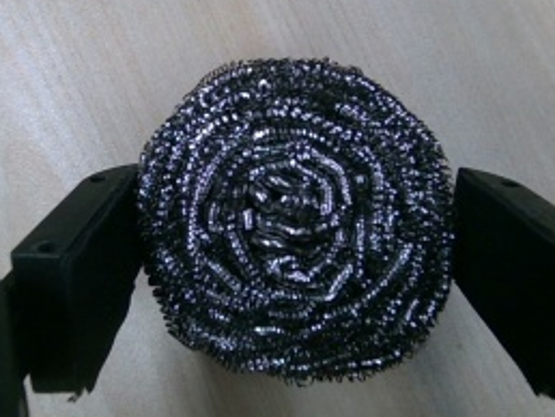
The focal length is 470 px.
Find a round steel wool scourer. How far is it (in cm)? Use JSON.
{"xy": [295, 185], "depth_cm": 7.8}
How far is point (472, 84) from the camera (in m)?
0.12
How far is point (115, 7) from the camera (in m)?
0.12
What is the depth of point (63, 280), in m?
0.06
